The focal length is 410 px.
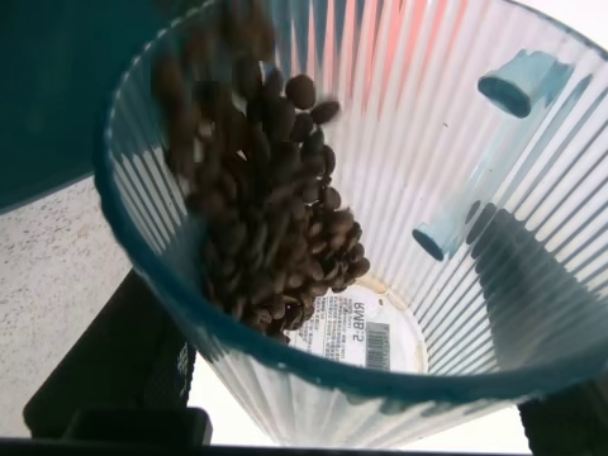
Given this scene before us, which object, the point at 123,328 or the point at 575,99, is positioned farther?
the point at 575,99

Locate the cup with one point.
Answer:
(541, 217)

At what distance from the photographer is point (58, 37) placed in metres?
0.122

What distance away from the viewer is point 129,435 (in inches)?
2.43

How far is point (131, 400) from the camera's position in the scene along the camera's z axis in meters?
0.070

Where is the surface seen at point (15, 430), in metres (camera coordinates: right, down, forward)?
(-0.321, 0.225, 0.456)

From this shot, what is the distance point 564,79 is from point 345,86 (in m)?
0.060

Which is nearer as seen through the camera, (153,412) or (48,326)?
(153,412)

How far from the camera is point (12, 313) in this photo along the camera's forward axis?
0.958 feet

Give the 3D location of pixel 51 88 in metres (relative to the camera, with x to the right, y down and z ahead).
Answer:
(-0.069, -0.038, 0.114)

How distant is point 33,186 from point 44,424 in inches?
2.31

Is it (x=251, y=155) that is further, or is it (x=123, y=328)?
(x=251, y=155)

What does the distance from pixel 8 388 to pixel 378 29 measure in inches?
16.88

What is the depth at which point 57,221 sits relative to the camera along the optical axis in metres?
0.263

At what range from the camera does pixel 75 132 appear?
0.112 metres

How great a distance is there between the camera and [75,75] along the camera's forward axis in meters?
0.120

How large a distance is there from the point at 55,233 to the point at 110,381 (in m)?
0.237

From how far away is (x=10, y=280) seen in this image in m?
0.264
